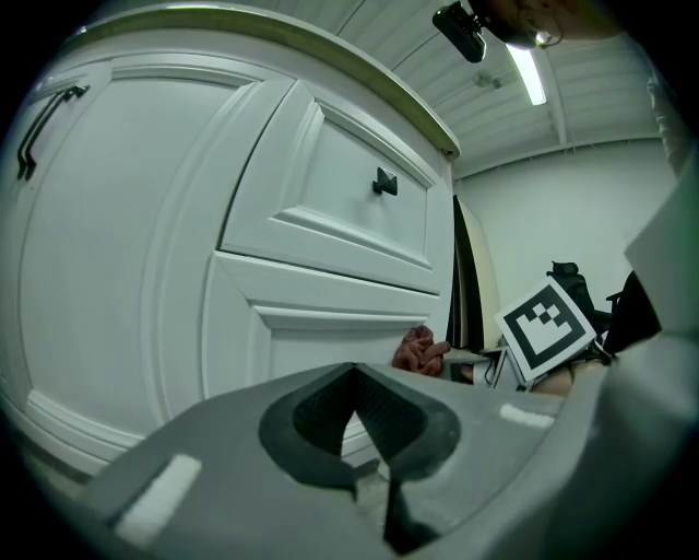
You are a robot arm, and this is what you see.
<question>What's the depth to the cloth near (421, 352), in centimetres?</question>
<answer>It's about 18.2 cm away.</answer>
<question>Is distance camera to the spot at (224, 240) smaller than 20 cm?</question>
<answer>Yes</answer>
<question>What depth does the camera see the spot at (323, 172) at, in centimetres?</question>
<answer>I'd estimate 14.9 cm.</answer>
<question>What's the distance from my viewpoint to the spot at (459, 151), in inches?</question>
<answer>Estimated at 10.9 in.</answer>
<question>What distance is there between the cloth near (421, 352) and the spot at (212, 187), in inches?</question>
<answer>Straight line: 10.3 in.</answer>
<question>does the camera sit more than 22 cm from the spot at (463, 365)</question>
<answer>No</answer>
